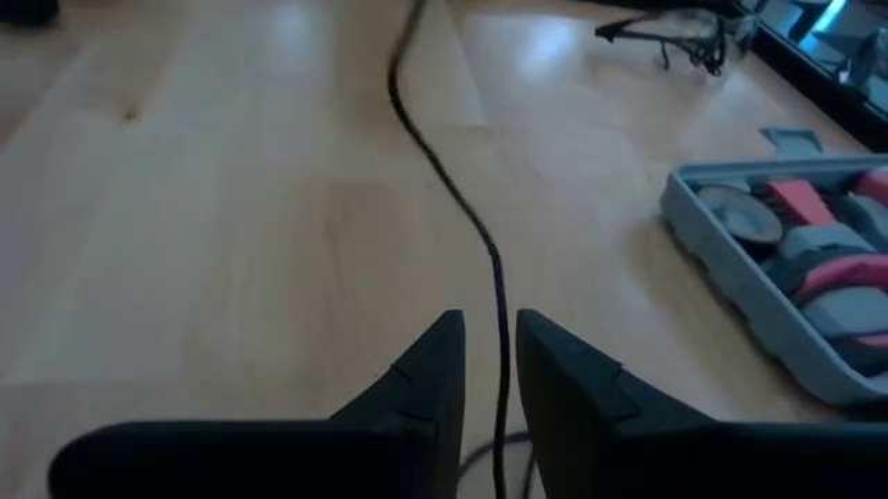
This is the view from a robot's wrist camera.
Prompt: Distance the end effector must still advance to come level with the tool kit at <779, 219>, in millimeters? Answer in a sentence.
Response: The gripper's remaining advance to be level with the tool kit at <779, 219> is 120 millimeters.

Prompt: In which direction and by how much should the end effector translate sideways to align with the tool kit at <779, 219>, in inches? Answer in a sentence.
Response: Lining my fingers up with the tool kit at <779, 219> takes a sideways move of 6.1 inches right.

